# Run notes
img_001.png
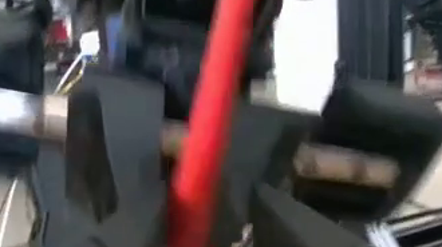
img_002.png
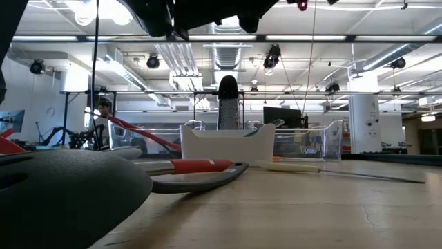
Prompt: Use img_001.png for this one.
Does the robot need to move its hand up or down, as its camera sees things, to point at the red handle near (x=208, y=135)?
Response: up

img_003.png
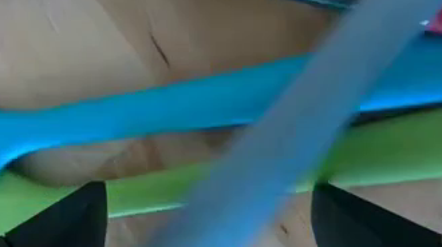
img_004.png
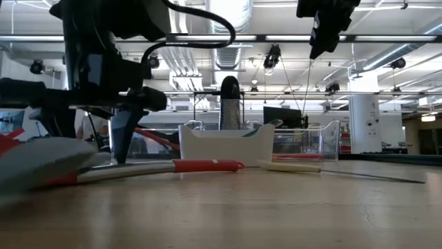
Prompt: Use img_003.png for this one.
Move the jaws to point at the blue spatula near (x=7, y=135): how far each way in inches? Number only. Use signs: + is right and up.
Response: [-2.1, +0.5]

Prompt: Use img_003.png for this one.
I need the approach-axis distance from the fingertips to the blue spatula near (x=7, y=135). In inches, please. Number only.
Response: 0.4

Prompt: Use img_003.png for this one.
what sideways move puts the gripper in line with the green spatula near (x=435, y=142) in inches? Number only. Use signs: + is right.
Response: +2.1

